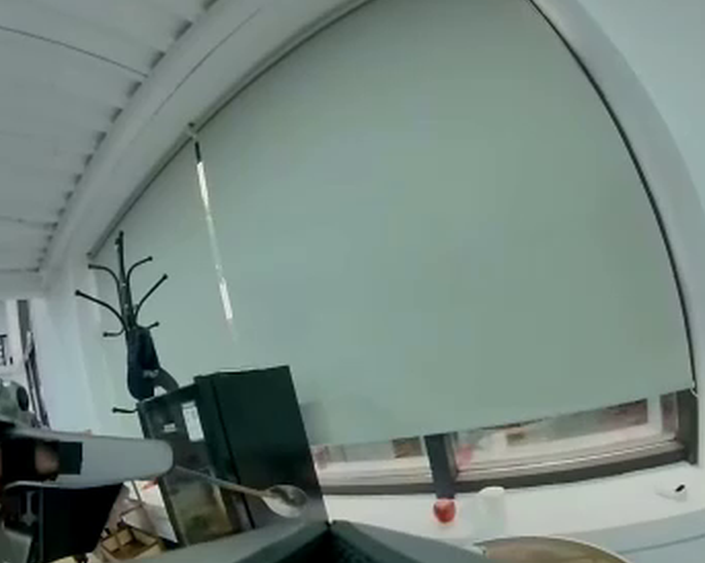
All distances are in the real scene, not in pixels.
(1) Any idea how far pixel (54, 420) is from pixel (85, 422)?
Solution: 145 cm.
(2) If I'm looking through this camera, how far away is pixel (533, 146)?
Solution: 97 cm.
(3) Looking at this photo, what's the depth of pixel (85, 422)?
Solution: 211 cm.
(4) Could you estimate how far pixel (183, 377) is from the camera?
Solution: 165 cm.
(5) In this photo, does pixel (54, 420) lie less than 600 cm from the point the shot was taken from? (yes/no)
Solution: Yes.
